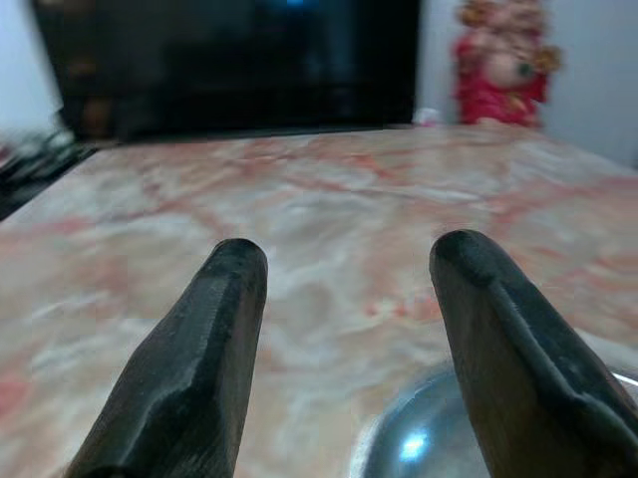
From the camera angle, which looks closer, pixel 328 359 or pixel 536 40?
pixel 328 359

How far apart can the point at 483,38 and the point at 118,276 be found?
44.56 inches

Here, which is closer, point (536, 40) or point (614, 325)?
point (614, 325)

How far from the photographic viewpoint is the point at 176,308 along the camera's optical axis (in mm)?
70

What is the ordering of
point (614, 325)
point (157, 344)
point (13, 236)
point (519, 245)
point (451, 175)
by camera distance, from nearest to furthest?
point (157, 344), point (614, 325), point (519, 245), point (13, 236), point (451, 175)

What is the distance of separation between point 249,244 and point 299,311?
0.771 ft

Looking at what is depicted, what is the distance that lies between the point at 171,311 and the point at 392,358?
0.766ft

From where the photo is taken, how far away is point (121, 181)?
0.626 meters

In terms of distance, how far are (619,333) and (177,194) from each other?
1.700 ft

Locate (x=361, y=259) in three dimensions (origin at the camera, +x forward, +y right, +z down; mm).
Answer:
(396, 37, 19)

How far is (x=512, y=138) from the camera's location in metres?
0.816

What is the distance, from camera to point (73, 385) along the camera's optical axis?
0.882 ft

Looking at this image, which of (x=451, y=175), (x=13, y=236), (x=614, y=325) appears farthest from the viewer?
(x=451, y=175)

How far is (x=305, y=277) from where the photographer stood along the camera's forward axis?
37.3cm

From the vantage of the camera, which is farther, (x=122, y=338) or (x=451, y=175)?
(x=451, y=175)

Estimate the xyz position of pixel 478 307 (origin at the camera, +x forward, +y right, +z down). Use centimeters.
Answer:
(7.7, 2.9, 1.3)

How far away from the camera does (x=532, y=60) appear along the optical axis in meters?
1.151

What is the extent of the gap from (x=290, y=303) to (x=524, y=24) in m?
1.204

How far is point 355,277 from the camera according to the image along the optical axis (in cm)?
37.0

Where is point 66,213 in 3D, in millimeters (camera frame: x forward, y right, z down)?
(529, -339, -35)

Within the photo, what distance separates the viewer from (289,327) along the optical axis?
31.4 cm

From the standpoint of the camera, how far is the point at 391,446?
0.196 meters

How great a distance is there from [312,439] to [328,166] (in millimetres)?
478
